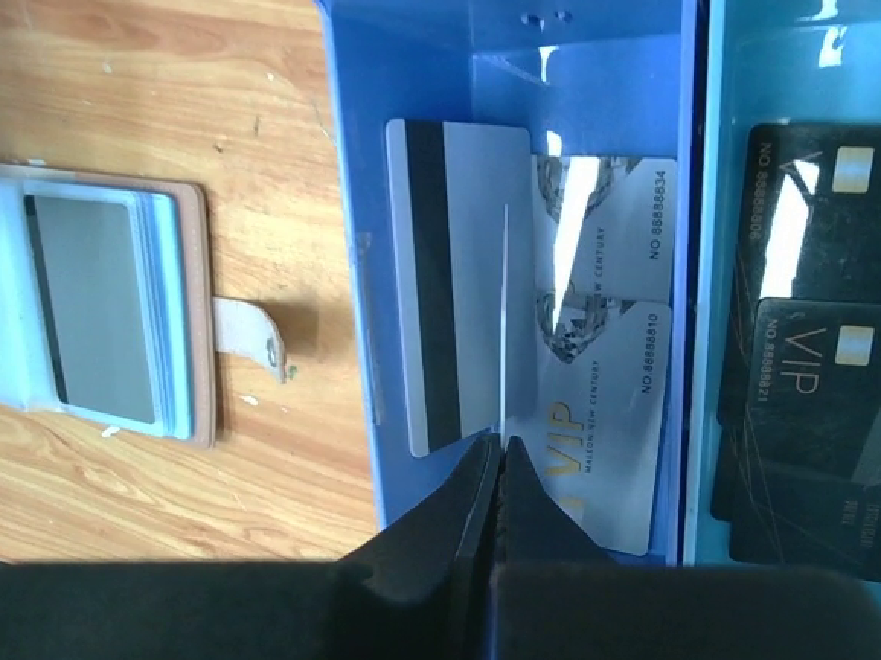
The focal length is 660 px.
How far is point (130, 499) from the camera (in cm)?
29.5
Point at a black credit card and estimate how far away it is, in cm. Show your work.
Pixel: (843, 427)
Edge pixels: (821, 544), (861, 305)
Apparent span = sqrt((861 - 821)^2 + (544 - 305)^2) = 242 px
Real span: about 7.3 cm
Distance = focal length * real span / apparent span = 660 * 7.3 / 242 = 19.9 cm
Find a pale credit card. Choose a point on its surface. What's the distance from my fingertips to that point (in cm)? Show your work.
Where the fingertips would meet: pixel (499, 448), depth: about 14.9 cm
Pale credit card: pixel (592, 427), depth: about 21.2 cm
Ahead = object depth - fingertip depth = 21.2 - 14.9 = 6.3 cm
Right of the fingertips: about 2.7 cm
Down from the fingertips: about 0.2 cm
Distance = sqrt(ahead^2 + right^2 + down^2) = sqrt(6.3^2 + 2.7^2 + 0.2^2) = 6.9 cm
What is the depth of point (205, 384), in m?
0.254
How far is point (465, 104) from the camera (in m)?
0.182
